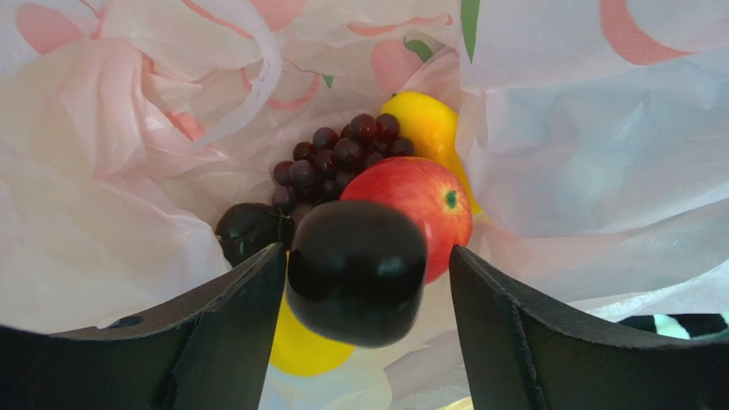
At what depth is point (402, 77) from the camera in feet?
1.096

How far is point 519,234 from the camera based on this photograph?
0.636 feet

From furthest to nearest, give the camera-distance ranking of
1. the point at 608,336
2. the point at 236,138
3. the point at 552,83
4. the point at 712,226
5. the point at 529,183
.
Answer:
the point at 236,138, the point at 529,183, the point at 552,83, the point at 712,226, the point at 608,336

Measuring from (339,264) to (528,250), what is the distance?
4.31 inches

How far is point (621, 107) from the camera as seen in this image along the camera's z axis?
0.144 metres

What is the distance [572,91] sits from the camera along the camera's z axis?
0.510 feet

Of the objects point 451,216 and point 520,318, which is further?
point 451,216

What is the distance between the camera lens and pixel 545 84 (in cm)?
16.2

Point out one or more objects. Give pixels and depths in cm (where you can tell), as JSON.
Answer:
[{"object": "bag", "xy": [128, 214]}, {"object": "red apple", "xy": [428, 205], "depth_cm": 20.6}, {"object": "yellow citrus", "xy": [308, 346], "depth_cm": 21.3}, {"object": "dark plum", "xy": [355, 274], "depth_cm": 13.5}, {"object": "mango", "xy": [428, 128], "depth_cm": 28.0}]

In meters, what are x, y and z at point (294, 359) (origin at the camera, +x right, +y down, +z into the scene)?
(-0.044, 0.088, 0.215)

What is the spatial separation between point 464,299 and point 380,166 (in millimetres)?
121

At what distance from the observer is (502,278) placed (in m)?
0.108

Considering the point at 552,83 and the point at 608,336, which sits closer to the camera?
the point at 608,336

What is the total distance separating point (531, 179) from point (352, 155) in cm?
12.5

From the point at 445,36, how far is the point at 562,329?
28.8 centimetres

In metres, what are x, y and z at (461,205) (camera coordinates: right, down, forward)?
(0.054, -0.002, 0.219)

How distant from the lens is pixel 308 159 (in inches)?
11.28

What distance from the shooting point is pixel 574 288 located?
164 millimetres
